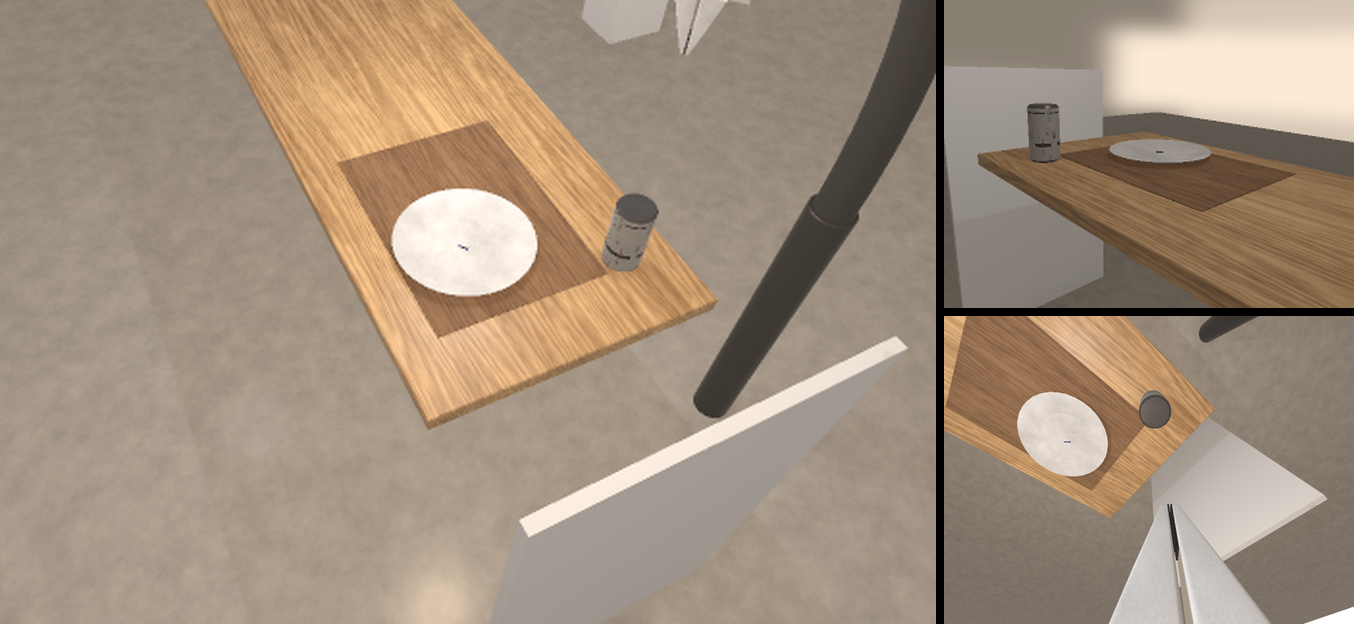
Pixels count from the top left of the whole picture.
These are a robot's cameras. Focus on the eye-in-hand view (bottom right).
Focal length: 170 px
the plate @ x=1059, y=427 distance from lens: 46.0 centimeters
the surface at x=1149, y=387 distance from lens: 42.2 centimeters
the can @ x=1154, y=409 distance from lens: 33.2 centimeters
